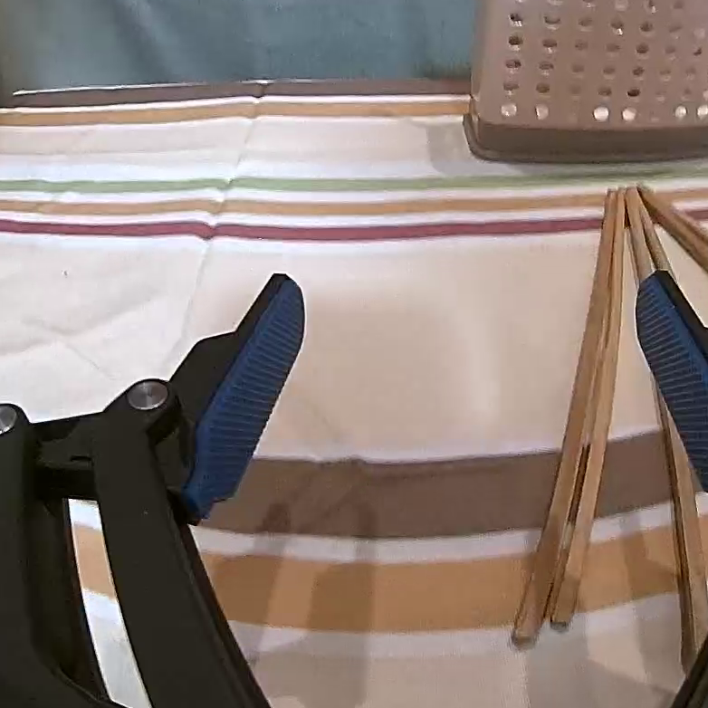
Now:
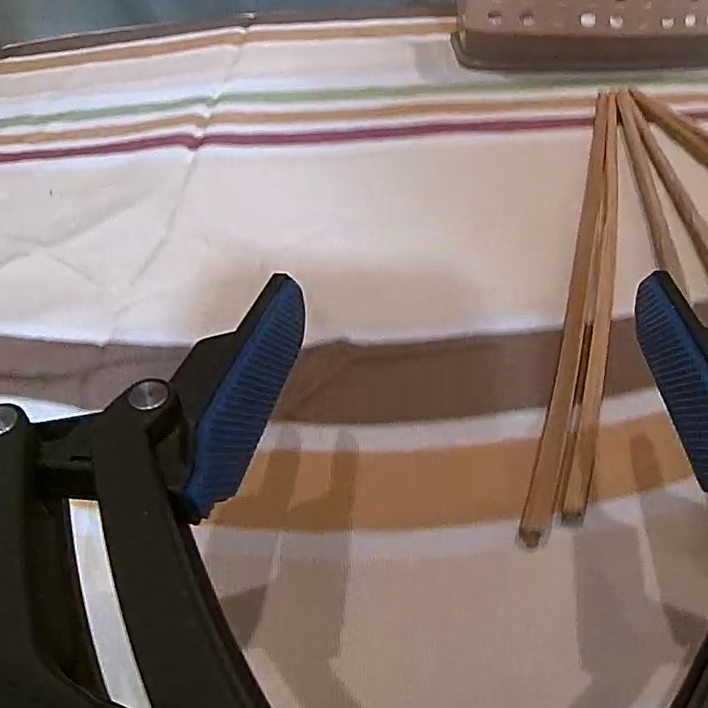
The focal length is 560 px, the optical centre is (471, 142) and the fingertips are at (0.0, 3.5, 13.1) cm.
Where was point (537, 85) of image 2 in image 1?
[548, 180]
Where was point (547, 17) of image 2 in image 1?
[560, 111]
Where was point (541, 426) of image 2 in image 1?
[537, 543]
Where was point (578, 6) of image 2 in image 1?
[591, 100]
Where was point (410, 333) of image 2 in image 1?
[420, 453]
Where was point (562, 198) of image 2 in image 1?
[568, 311]
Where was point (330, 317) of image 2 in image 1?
[344, 431]
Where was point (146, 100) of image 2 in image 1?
[159, 177]
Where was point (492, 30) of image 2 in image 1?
[506, 123]
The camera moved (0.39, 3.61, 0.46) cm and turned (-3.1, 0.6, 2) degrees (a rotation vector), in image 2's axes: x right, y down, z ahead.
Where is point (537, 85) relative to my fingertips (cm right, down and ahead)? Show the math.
In image 1: (548, 180)
Lens distortion: small
Without the rotation = (548, 180) rotated by (3.1, -0.6, -2) degrees = (543, 147)
Shift in y = 147 - 85 = 62 px
Pixels from centre = 147 - 142 = 5 px
Depth = (focal length × move down - pixels from centre × move ahead) / shift = (560 × 3.61 - 5 × 0.46) / 62 = (2021.6 - 2.3) / 62 = 2019.3 / 62 = 32.6 cm
Right of the camera = (x - centre x) × depth / focal length = (537 - 471) × 32.6 / 560 = 3.8 cm
Down from the camera = (y - centre y) × depth / focal length = (85 - 142) × 32.6 / 560 = -3.3 cm
Offset = (right, down, depth) - fingertips = (3.8, -3.3, 32.6) - (0.0, 3.5, 13.1) = (3.8, -6.8, 19.5) cm
Between the fingers? no
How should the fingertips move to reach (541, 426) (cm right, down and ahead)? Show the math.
In image 1: (537, 543)
Lens distortion: too large to triangulate
Estimated depth ≈ 14.3 cm
Right of the camera ≈ 2.0 cm
Down from the camera ≈ 8.1 cm
Offset = (right, down, depth) - fingertips = (2.0, 8.1, 14.3) - (0.0, 3.5, 13.1) = (2.0, 4.6, 1.2) cm
Between the fingers? no
